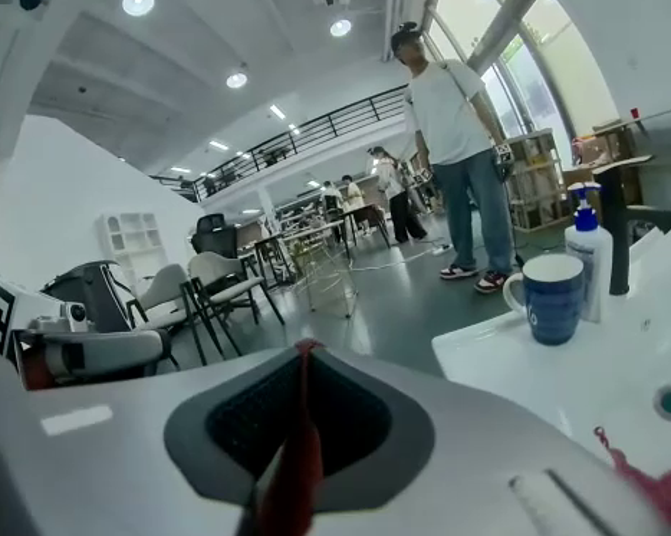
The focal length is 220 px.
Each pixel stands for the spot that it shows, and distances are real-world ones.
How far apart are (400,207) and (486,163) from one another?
215.7 cm

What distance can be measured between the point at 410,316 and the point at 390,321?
0.12 m

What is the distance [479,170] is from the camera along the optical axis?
3.476 ft

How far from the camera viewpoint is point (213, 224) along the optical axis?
6.251ft

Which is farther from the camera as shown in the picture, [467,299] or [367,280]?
[367,280]

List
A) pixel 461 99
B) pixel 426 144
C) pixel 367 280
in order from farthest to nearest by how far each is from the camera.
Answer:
pixel 367 280
pixel 426 144
pixel 461 99

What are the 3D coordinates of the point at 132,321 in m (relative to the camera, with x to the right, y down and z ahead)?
(-1.430, 0.430, 1.167)

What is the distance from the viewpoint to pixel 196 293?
1.38 metres

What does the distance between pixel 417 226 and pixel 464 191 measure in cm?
201.1

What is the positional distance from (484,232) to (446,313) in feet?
1.76

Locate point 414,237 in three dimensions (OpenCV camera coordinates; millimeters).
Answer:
(1222, -447, 3265)

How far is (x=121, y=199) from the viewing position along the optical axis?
2.39m

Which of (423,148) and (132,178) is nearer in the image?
(423,148)

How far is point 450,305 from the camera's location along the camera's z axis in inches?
49.42

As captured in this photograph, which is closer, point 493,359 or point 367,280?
point 493,359

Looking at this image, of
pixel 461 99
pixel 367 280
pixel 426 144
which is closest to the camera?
pixel 461 99

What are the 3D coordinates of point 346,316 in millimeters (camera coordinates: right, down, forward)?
(85, 350, 1556)

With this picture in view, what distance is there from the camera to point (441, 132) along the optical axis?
1.08 m

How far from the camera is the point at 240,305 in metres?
2.26

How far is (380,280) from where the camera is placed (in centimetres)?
206.3

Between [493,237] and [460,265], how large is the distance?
1.335 ft

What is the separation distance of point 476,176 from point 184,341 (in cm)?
280.8

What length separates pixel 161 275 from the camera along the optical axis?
1385mm
